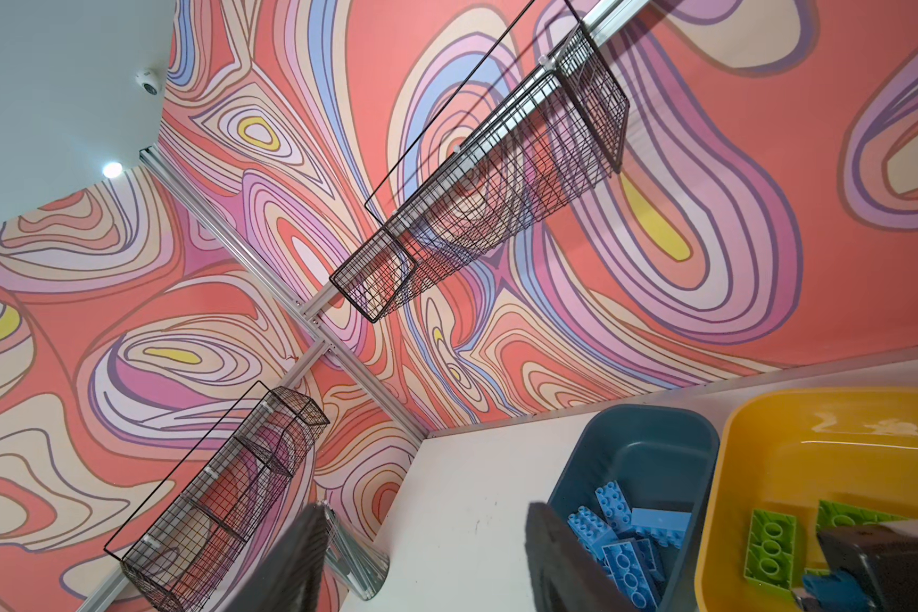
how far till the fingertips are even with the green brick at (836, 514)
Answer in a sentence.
It's 142 mm.
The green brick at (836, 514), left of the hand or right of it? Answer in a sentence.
I'm going with right.
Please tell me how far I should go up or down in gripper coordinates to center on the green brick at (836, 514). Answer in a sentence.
The gripper should go 199 mm down.
